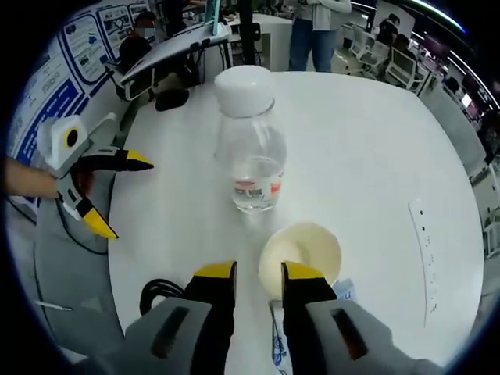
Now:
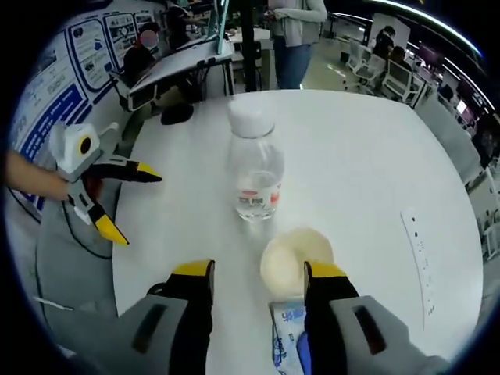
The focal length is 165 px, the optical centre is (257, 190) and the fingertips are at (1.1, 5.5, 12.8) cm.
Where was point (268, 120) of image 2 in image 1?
[266, 96]
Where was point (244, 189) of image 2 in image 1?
[240, 179]
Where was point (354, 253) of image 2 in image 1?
[360, 248]
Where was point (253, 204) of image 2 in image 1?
[251, 195]
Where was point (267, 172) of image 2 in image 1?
[266, 158]
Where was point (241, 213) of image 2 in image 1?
[238, 205]
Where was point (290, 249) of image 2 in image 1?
[293, 244]
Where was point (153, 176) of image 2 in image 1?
[144, 164]
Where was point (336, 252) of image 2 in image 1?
[341, 247]
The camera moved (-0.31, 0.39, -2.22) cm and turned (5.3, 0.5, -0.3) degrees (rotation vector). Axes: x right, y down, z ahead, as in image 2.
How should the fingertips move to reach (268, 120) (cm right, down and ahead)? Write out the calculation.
Same point in image 1: (266, 96)
Lens distortion: too large to triangulate
Depth by eye ~ 10.3 cm
Right of the camera ~ 0.7 cm
Down from the camera ~ -4.6 cm
From the fingertips = (right, down, depth) - fingertips = (0.7, -4.6, 10.3) - (1.1, 5.5, 12.8) = (-0.4, -10.1, -2.5) cm
Between the fingers? no
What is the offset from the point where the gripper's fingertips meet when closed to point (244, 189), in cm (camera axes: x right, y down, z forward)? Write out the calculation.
Same point in image 1: (240, 179)
Lens distortion: small
With the camera's turn undone = (240, 179) rotated by (-5.3, -0.5, 0.3) degrees = (239, 194)
Shift in x = 239 - 244 = -5 px, too small to triangulate
Depth by eye ~ 14.7 cm
Right of the camera = (x - centre x) * depth / focal length = (244 - 257) * 14.7 / 165 = -1.2 cm
Down from the camera = (y - centre y) * depth / focal length = (189 - 190) * 14.7 / 165 = -0.1 cm
From the fingertips = (right, down, depth) - fingertips = (-1.2, -0.1, 14.7) - (1.1, 5.5, 12.8) = (-2.3, -5.6, 1.9) cm
Between the fingers? no
